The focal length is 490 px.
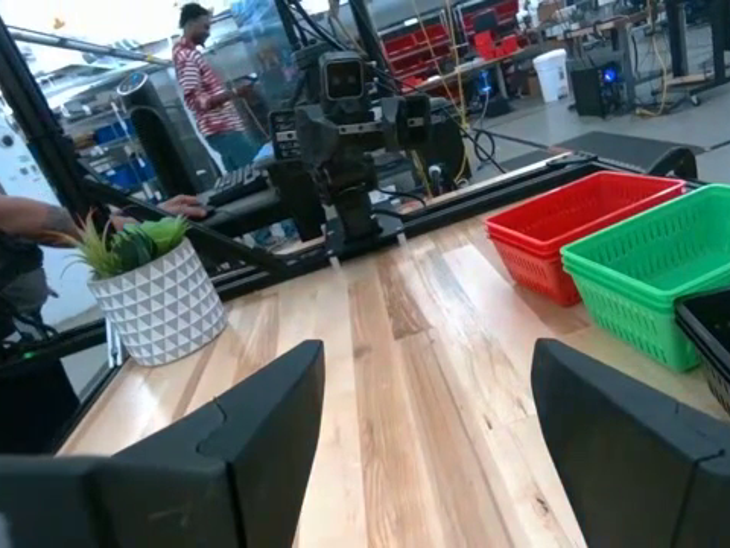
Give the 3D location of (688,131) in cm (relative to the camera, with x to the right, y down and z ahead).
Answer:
(188.0, -82.6, 278.6)

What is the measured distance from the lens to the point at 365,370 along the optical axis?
0.470m

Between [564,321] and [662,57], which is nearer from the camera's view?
[564,321]

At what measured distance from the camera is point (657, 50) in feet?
11.453

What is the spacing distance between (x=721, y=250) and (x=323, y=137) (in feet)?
1.302

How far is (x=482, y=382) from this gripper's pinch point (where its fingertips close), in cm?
30.7

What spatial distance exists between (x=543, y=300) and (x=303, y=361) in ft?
1.425

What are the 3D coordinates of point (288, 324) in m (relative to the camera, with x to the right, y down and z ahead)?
(-0.097, 0.065, 0.629)

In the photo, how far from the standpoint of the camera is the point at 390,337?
515 mm

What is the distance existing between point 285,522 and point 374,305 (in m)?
0.523

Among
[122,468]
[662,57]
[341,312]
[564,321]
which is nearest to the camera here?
[122,468]

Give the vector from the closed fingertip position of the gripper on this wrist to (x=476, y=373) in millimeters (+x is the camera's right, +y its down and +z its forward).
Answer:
(79, 65, 302)

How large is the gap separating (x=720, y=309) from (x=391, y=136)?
37.4 cm

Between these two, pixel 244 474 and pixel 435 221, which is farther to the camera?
pixel 435 221

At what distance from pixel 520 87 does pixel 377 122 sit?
3895 millimetres

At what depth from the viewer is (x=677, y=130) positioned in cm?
287.5

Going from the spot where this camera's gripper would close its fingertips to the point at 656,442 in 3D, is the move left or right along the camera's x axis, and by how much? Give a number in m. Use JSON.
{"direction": "right", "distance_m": 0.024}

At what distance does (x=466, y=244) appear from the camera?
699mm

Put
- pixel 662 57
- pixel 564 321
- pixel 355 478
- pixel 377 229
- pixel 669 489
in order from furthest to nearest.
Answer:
pixel 662 57
pixel 377 229
pixel 564 321
pixel 355 478
pixel 669 489

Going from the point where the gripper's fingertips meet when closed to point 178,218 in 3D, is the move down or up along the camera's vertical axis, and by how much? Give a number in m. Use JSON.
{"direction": "up", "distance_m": 0.090}

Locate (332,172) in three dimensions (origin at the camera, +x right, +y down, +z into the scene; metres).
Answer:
(-0.046, -0.142, 0.700)

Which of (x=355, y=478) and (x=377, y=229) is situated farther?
(x=377, y=229)

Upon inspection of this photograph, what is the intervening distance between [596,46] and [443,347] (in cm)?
398.5

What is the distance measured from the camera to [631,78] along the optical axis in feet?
11.056

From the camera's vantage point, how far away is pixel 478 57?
149.15 inches

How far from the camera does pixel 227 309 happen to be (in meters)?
0.753

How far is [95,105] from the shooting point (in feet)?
11.743
